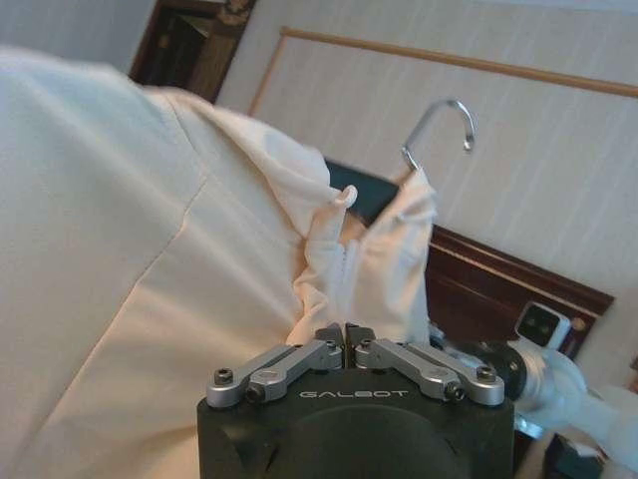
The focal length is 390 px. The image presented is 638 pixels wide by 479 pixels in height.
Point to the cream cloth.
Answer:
[198,259]

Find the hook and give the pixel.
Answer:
(420,126)

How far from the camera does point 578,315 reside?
1.517 m
